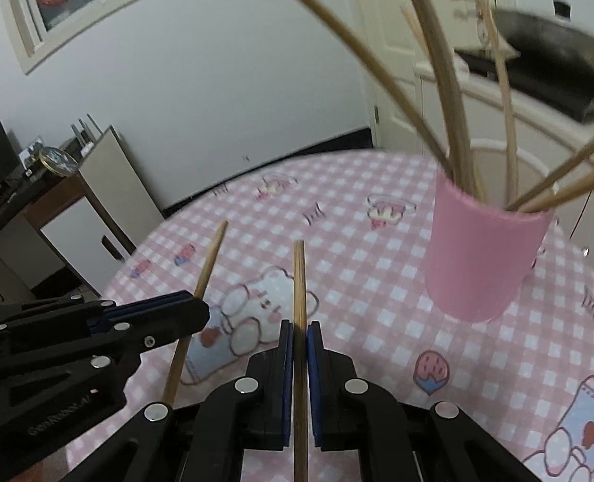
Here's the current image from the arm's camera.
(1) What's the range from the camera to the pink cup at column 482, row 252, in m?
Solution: 0.139
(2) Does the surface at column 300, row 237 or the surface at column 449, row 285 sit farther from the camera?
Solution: surface at column 300, row 237
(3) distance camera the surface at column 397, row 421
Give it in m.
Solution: 0.060
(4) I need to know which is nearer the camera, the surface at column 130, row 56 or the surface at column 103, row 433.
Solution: surface at column 103, row 433
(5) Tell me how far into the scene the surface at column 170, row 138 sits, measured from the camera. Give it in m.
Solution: 1.362
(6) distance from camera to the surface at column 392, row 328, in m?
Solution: 0.201
